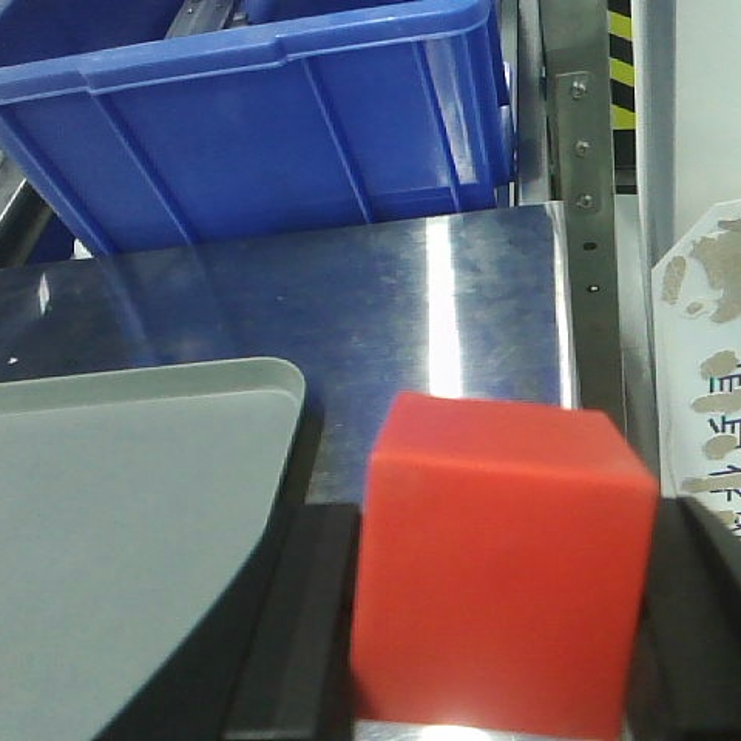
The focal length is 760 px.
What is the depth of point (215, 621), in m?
0.09
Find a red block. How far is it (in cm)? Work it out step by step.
Location: (510, 510)
Endpoints: (360, 553), (643, 579)
Size in the image = sqrt((643 - 360)**2 + (579 - 553)**2) = 284 px
Physical size ~ 3.4 cm
Depth = focal length * physical size / size in the image = 760 * 3.4 / 284 = 9.1 cm
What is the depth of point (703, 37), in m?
0.68
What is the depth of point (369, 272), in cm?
49.4
